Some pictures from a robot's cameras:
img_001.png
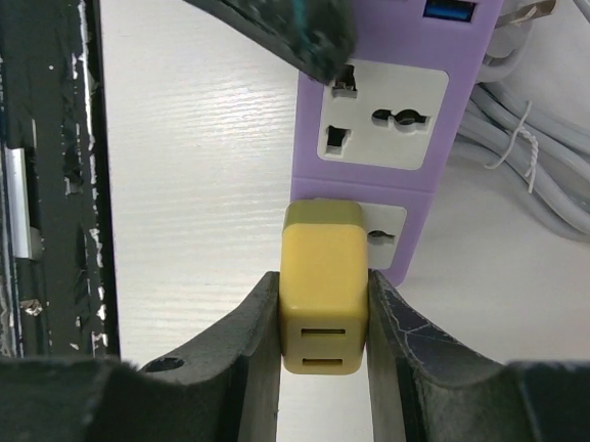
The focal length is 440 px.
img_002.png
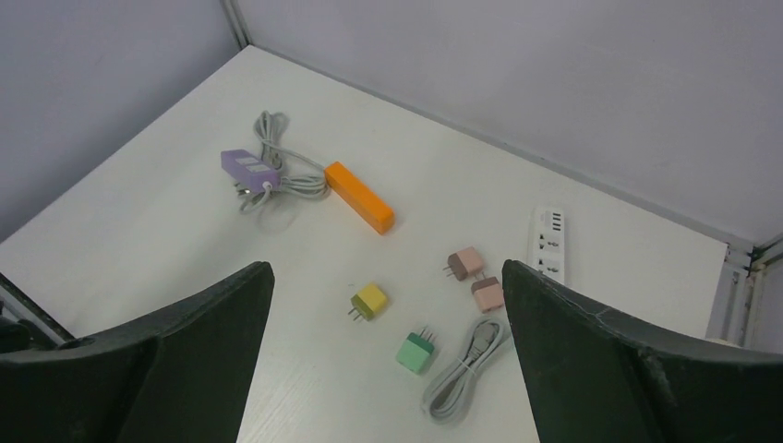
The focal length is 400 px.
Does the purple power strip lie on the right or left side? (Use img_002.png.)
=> left
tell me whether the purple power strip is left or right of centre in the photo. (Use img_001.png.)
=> right
